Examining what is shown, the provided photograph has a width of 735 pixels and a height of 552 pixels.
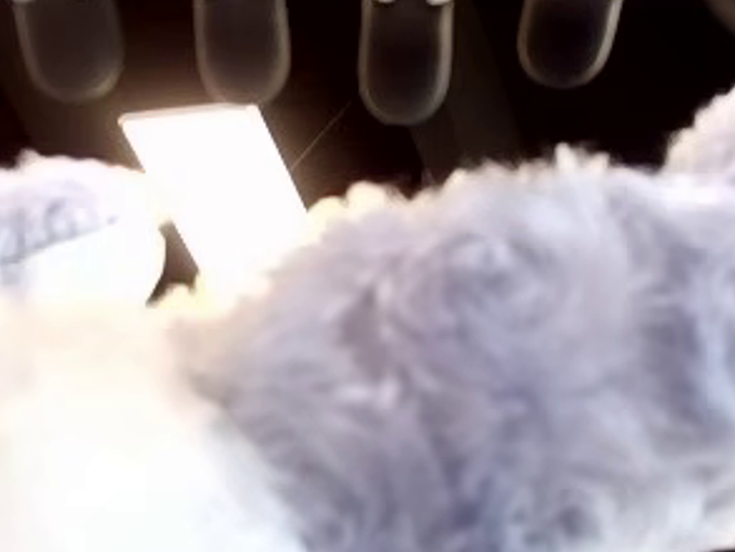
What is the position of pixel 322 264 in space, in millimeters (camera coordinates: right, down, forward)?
(-4, -1, 91)

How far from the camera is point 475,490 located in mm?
82

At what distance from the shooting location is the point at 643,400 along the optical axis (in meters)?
0.081

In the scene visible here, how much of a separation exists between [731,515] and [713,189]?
2.9cm

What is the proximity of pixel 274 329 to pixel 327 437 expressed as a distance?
1.1cm

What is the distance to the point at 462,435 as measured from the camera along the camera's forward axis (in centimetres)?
8.1

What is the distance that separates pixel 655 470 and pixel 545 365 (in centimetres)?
1.3

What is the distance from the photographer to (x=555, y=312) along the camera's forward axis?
0.271ft

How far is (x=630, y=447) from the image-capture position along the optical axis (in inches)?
3.21

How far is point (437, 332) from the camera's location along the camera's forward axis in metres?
0.083

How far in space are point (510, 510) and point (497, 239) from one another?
0.022m

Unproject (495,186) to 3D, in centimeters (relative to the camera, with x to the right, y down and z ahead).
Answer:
(1.1, -0.8, 9.3)

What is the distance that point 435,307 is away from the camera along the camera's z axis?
0.274ft

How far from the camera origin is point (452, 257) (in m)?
0.086

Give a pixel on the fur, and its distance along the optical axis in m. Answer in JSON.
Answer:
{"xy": [540, 447], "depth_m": 0.081}
